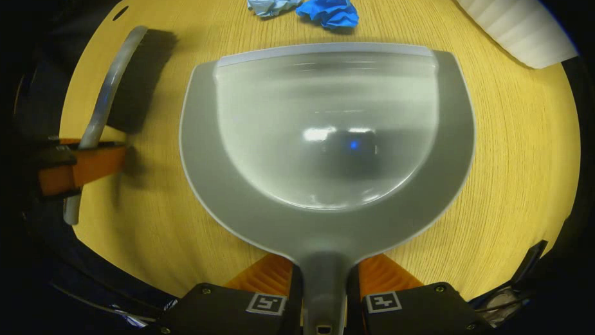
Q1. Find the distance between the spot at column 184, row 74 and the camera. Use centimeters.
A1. It's roughly 15.8 centimeters from the lens.

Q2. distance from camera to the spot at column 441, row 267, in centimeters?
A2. Approximately 13.1 centimeters.

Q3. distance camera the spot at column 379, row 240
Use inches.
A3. Roughly 4.1 inches from the viewpoint.

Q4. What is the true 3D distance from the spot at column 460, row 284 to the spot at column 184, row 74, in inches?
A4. 14.3 inches or so.

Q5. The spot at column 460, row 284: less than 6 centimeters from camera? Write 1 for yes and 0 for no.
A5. 0

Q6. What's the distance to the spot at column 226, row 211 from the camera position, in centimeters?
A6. Roughly 12.2 centimeters from the viewpoint.

